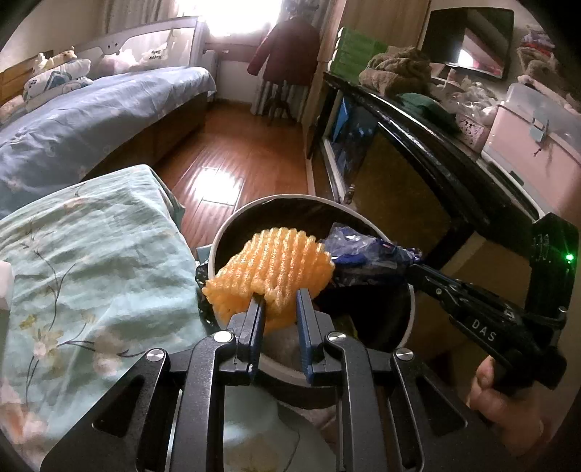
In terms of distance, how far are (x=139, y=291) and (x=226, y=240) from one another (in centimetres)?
9.4

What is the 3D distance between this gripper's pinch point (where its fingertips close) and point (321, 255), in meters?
0.040

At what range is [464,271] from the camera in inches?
8.13

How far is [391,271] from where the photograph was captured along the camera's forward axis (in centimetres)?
16.8

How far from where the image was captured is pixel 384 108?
1.293ft

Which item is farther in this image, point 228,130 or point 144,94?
point 228,130

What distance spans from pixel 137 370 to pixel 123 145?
91.7cm

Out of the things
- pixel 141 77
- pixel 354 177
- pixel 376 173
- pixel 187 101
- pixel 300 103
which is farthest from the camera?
pixel 300 103

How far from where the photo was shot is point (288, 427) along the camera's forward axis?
123 mm

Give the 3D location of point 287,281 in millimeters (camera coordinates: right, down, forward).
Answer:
(4, 24, 124)

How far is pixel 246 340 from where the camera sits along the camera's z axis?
0.078 m

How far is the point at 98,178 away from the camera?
0.832 ft

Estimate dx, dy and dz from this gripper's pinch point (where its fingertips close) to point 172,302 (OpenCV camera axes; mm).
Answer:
(-91, 19, 39)

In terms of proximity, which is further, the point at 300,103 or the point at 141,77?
the point at 300,103

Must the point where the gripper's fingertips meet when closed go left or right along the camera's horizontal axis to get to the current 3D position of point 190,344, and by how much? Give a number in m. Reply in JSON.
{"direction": "left", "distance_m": 0.069}

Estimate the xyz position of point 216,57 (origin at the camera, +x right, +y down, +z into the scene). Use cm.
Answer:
(-63.8, -182.6, 163.8)

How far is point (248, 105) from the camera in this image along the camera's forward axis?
2194mm

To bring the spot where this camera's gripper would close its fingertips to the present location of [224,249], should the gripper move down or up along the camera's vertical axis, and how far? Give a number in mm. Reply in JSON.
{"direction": "up", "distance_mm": 26}

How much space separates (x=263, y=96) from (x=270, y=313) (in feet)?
7.712

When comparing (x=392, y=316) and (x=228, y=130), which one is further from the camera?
(x=228, y=130)

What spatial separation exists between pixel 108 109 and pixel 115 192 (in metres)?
0.591

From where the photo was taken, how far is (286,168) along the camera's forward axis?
1.372 metres

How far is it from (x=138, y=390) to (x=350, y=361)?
71mm

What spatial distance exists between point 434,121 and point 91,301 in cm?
78.2

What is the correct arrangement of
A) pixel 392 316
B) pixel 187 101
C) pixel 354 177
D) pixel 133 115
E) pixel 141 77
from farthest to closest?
pixel 187 101 > pixel 141 77 > pixel 133 115 > pixel 354 177 > pixel 392 316

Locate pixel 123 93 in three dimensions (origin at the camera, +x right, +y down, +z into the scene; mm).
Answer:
(-611, -569, 573)

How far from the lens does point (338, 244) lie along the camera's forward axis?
17.3 centimetres
